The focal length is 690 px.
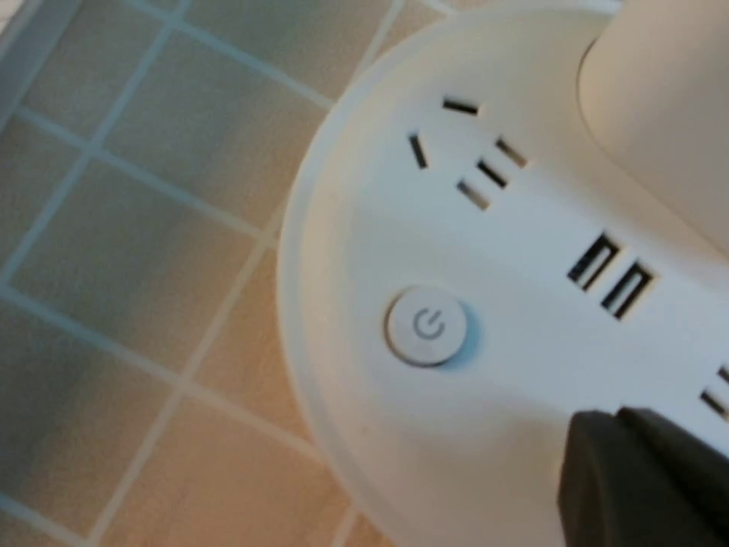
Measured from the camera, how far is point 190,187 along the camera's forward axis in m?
0.162

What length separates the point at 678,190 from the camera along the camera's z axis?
5.38 inches

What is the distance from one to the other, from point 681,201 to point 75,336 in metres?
0.130

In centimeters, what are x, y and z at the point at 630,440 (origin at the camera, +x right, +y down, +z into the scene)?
(4.1, 2.6, 10.7)

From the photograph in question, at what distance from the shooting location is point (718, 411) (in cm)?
13.6

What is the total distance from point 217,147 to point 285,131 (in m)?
0.017

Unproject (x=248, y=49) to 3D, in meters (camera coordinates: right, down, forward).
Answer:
(-0.029, -0.055, 0.171)

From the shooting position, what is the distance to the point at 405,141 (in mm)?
141

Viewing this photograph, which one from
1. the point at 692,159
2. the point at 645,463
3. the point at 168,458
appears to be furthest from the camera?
the point at 168,458

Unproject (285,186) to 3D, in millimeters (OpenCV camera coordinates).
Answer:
(-19, -21, 164)

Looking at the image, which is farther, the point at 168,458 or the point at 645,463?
the point at 168,458

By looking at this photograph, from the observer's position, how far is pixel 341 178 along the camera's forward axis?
13.8cm

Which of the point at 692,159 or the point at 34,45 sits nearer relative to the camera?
the point at 692,159

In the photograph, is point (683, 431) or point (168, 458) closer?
point (683, 431)

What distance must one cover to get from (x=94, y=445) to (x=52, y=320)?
29 mm

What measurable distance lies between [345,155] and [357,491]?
0.215 feet

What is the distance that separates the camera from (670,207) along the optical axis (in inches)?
5.59

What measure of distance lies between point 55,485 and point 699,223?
143 millimetres

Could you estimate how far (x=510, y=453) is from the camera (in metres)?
0.129

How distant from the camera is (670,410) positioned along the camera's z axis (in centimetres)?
13.4

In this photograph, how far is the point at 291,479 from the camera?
151mm

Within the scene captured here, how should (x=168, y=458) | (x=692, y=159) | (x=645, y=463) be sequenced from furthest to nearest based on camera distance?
(x=168, y=458) > (x=692, y=159) > (x=645, y=463)

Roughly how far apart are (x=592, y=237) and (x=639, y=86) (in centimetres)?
3.0
